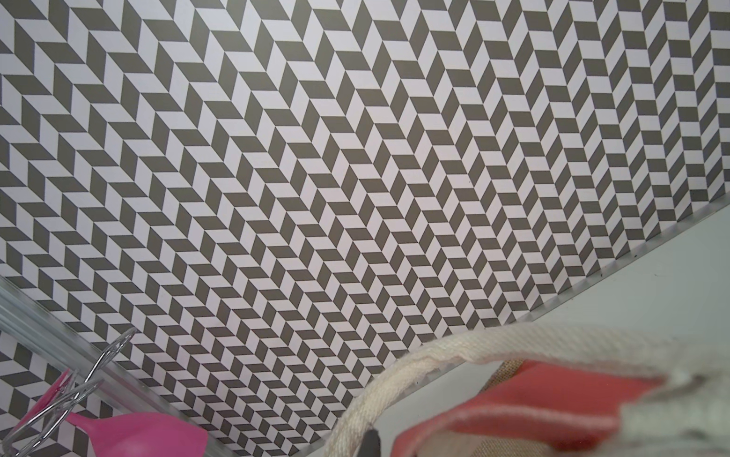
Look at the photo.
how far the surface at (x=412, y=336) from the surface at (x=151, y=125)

41.9 centimeters

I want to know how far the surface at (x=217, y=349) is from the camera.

44.3 centimeters

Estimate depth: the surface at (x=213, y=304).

42.1 centimeters

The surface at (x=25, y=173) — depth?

35.0 centimeters

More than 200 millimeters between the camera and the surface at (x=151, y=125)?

yes

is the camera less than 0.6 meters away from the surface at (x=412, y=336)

yes

